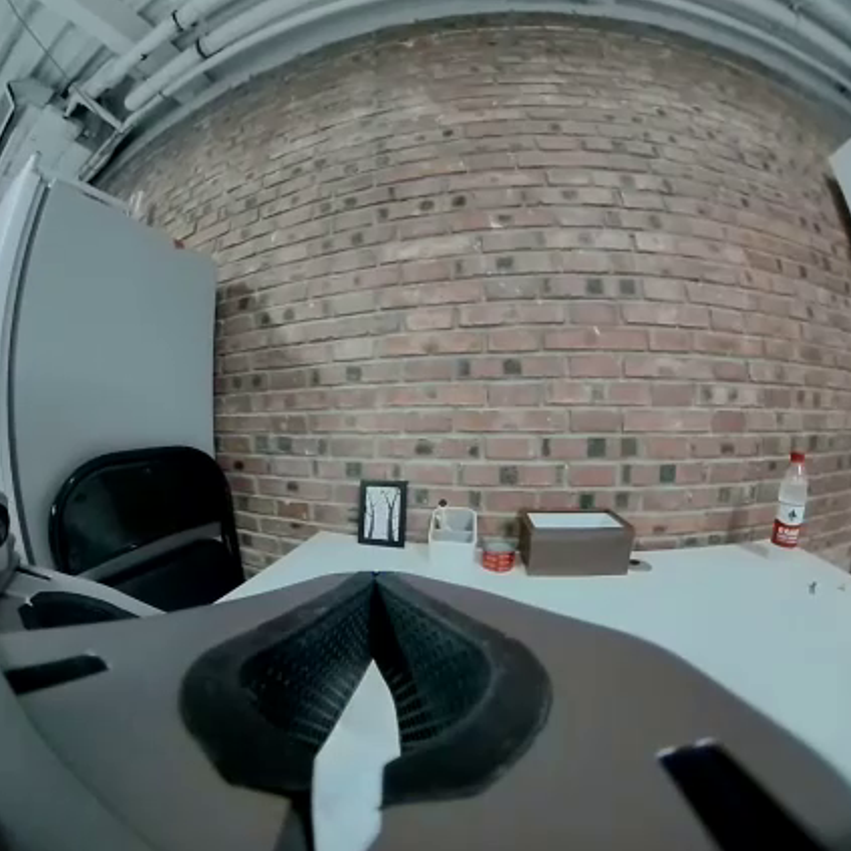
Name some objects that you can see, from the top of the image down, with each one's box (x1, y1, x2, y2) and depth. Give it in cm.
black folding chair: [48, 447, 243, 612], 52.5 cm
black picture frame: [356, 479, 408, 549], 67.8 cm
white container: [429, 507, 477, 567], 62.9 cm
brown box: [519, 511, 636, 575], 49.1 cm
red can: [481, 539, 515, 573], 53.1 cm

